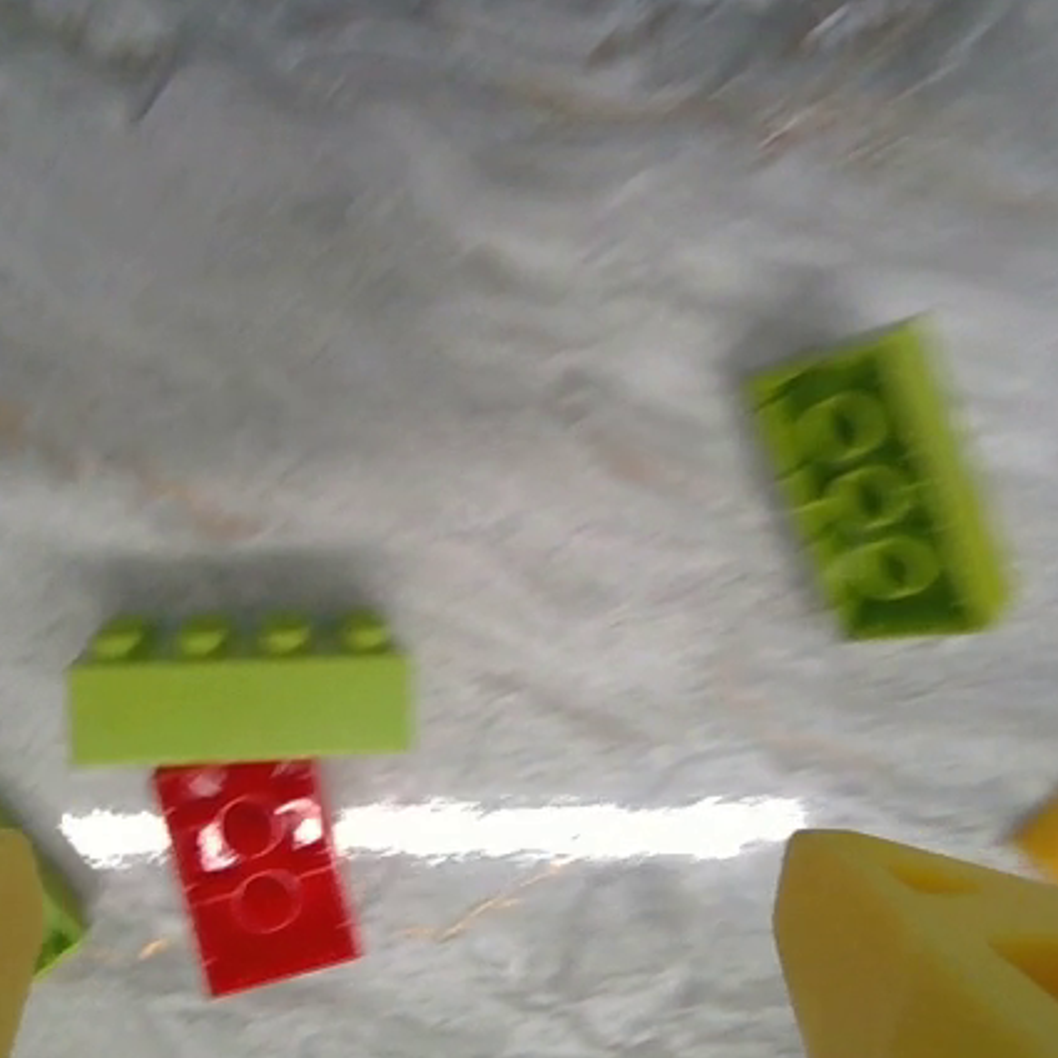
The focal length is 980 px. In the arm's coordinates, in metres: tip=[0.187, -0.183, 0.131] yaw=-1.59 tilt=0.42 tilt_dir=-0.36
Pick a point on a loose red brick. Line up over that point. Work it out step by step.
Loose red brick: pixel (257, 872)
Going straight down, the gripper lands at: (336, 680)
Error right in the picture ≈ -0.015 m
Error up in the picture ≈ -0.040 m
Picture right, in the arm's axes = (cos(yaw), sin(yaw)) = (cos(-1.59), sin(-1.59)) = (-0.019, -1.000)
Picture up, in the arm's axes = (-sin(yaw), cos(yaw)) = (1.000, -0.019)
Move = error right × picture right + error up × picture up = -0.015 × (-0.019, -1.000) + (-0.040) × (1.000, -0.019) = (-0.040, 0.016) m
New position = tip + move = (0.187, -0.183) + (-0.040, 0.016) = (0.147, -0.167) m
Length of the move = √((-0.040)² + 0.016²) = 0.043 m
Already lined up (within 0.02 m)? 0.043 ≥ 0.02, so no
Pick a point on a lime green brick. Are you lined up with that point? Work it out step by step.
Lime green brick: pixel (240, 688)
Going straight down, the gripper lands at: (336, 680)
Error right in the picture ≈ -0.018 m
Error up in the picture ≈ 0.000 m
Picture right, in the arm's axes = (cos(yaw), sin(yaw)) = (cos(-1.59), sin(-1.59)) = (-0.019, -1.000)
Picture up, in the arm's axes = (-sin(yaw), cos(yaw)) = (1.000, -0.019)
Move = error right × picture right + error up × picture up = -0.018 × (-0.019, -1.000) + 0.000 × (1.000, -0.019) = (0.000, 0.018) m
New position = tip + move = (0.187, -0.183) + (0.000, 0.018) = (0.187, -0.165) m
Length of the move = √(0.000² + 0.018²) = 0.018 m
Lined up (within 0.02 m)? 0.018 < 0.02, so yes
